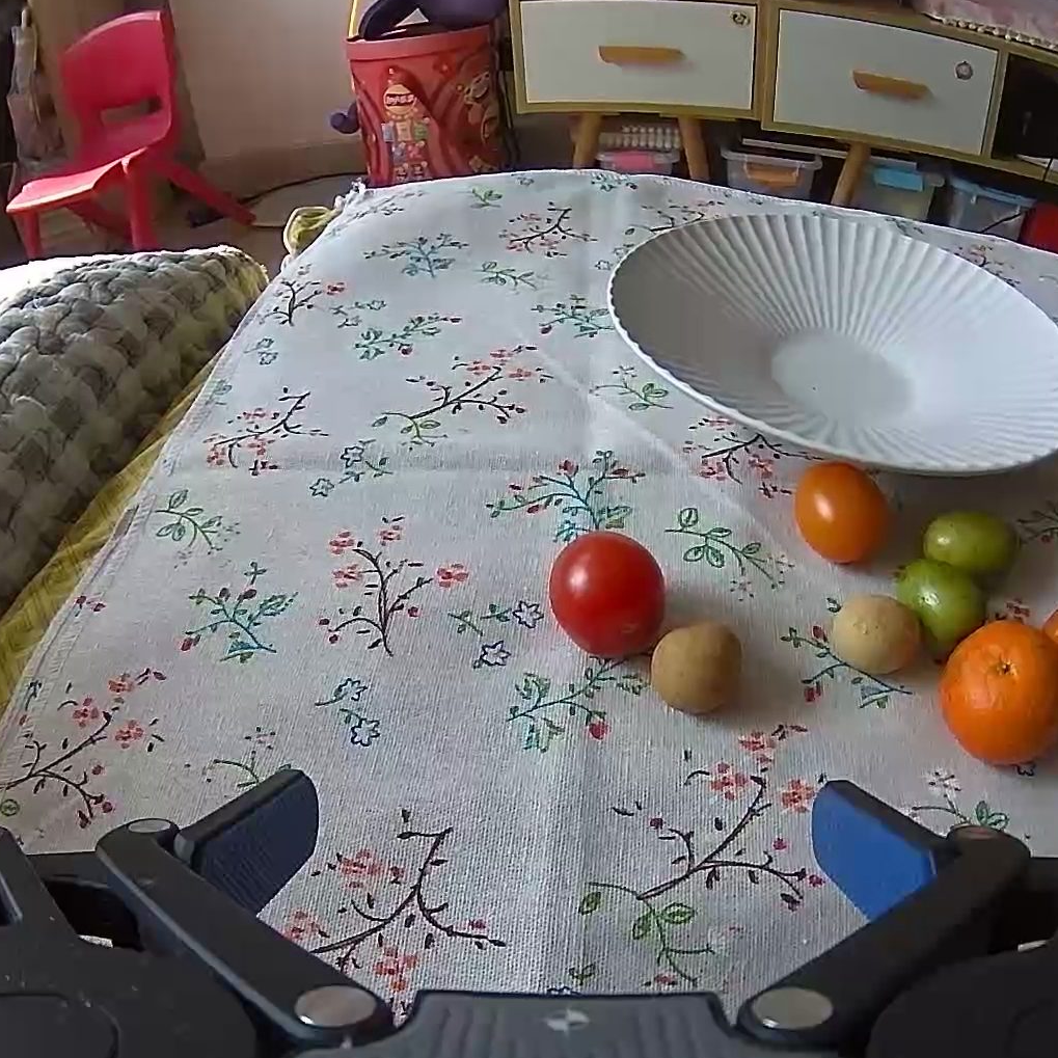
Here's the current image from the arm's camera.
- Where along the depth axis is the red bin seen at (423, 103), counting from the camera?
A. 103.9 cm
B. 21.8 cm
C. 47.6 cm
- A
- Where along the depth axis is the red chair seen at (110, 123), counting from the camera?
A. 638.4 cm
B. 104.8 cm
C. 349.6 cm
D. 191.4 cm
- B
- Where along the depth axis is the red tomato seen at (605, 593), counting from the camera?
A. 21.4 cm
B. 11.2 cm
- A
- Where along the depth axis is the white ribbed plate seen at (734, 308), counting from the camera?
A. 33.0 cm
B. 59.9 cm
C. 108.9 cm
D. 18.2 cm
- A
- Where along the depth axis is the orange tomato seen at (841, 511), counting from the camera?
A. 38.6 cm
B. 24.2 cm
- B
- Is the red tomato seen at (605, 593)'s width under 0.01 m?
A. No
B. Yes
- A
